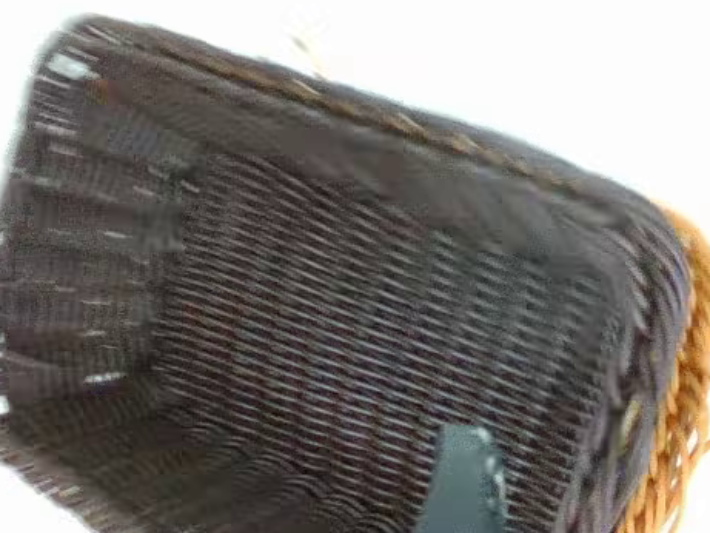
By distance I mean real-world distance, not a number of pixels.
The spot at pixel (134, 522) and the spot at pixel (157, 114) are 19 centimeters apart.
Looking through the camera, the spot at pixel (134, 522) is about 41 centimeters away.
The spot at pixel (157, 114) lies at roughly 47 centimeters from the camera.
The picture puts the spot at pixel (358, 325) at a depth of 47 centimeters.
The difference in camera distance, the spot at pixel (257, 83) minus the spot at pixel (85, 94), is -8 centimeters.
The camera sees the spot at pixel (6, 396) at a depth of 46 centimeters.
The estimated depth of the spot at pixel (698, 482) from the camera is 43 centimeters.
